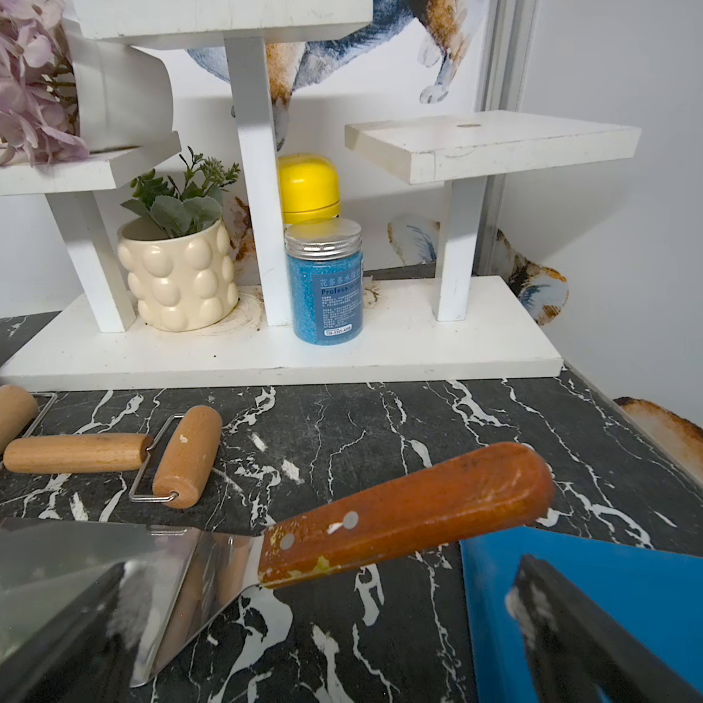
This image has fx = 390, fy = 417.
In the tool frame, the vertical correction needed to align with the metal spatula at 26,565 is 0.11 meters down.
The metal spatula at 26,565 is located 0.22 meters from the end effector's fingertips.
